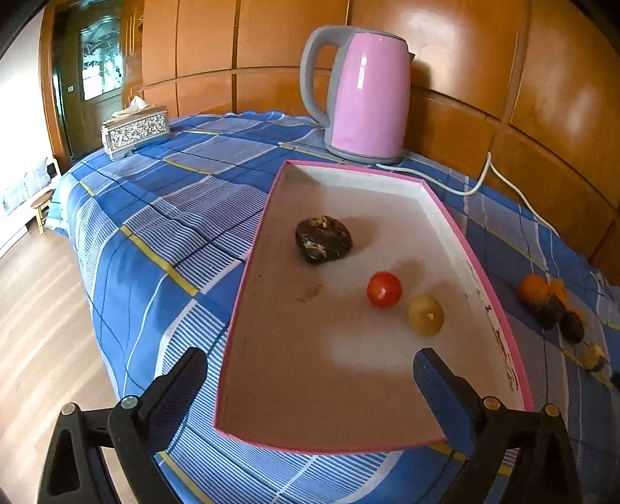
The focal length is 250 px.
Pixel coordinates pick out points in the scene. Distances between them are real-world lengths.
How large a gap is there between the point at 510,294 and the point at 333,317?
0.212 m

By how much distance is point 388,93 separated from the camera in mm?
329

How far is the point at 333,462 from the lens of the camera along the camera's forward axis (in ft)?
0.353

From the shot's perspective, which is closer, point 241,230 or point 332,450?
point 332,450

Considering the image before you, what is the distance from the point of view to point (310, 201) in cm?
28.3

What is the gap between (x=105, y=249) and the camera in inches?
8.68

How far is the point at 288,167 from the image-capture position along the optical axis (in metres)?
0.304

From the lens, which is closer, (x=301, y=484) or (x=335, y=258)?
(x=301, y=484)

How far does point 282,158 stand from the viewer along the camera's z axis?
0.399 metres

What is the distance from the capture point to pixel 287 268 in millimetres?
201

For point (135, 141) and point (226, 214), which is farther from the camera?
point (135, 141)

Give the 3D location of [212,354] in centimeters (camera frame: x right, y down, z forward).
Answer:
(-6.5, 6.7, 14.7)

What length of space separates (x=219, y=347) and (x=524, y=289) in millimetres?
299

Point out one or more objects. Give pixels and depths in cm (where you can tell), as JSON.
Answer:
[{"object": "tissue box", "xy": [135, 127], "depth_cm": 42.9}, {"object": "small yellow fruit", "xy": [426, 316], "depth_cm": 15.0}, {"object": "orange", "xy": [533, 288]}, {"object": "dark brown lumpy fruit", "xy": [323, 244], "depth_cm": 19.6}, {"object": "pink-rimmed white tray", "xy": [486, 288], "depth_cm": 16.9}, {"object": "pink kettle", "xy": [366, 100], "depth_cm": 33.9}]

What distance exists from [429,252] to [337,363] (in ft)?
0.507

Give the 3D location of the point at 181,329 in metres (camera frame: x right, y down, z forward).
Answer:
(-0.094, 0.054, 0.158)

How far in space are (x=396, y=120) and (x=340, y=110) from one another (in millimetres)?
94

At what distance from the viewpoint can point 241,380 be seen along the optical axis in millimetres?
127
